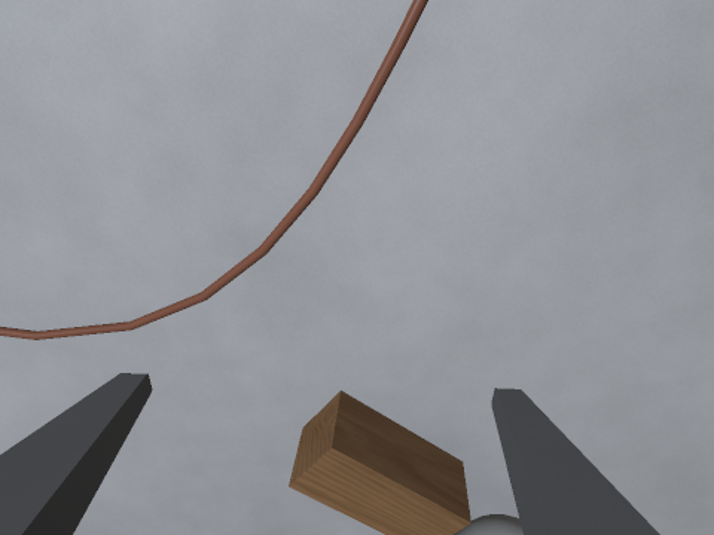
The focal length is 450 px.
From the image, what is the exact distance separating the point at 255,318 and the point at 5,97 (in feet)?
0.355

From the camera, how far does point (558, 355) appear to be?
7.05 inches

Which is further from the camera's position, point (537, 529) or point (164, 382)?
point (164, 382)

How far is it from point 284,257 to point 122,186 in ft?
0.197

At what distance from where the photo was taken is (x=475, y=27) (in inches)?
4.94

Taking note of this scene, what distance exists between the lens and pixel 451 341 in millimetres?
180

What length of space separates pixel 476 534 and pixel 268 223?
0.569 feet

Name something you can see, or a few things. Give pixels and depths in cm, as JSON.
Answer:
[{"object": "block", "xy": [380, 471], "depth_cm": 17.8}]

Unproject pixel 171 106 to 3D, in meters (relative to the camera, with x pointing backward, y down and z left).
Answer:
(-0.145, -0.051, 0.058)

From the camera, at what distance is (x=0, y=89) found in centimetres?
14.7

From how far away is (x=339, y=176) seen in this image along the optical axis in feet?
0.494

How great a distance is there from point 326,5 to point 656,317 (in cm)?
16.0

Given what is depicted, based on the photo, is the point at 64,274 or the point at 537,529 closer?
the point at 537,529

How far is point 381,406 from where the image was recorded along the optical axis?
0.201 metres

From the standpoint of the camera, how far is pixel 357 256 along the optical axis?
165mm

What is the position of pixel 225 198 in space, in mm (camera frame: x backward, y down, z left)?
(-158, -24, 45)

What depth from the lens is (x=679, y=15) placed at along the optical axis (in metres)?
0.119
